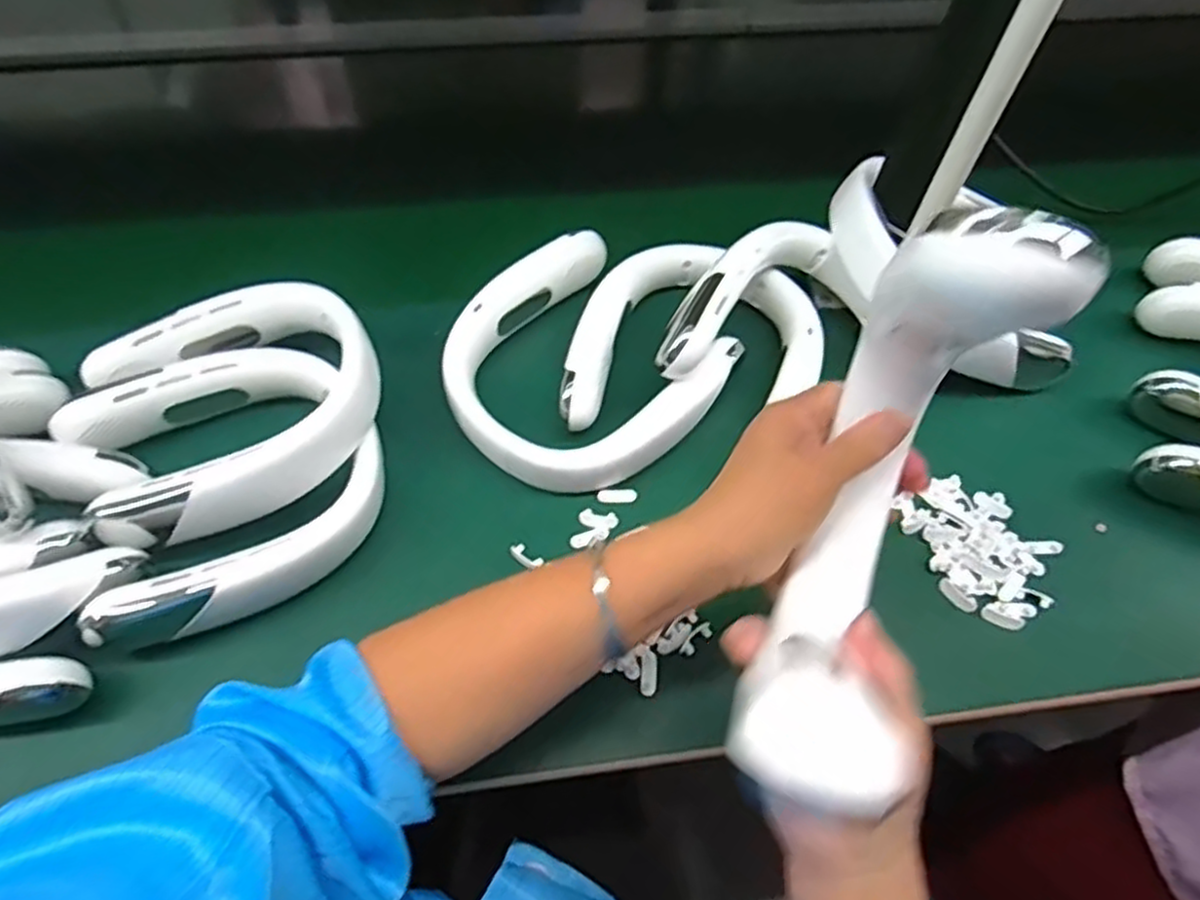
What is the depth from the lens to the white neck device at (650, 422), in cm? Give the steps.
Edges: (475, 295), (675, 446)
True size across the view ≈ 19.7 cm
Size in the image = √((675 - 475)² + (446 - 295)²) = 251 px
Focal length ≈ 730 px
Depth = focal length × true size / size in the image = 730 × 19.7 / 251 = 57.3 cm
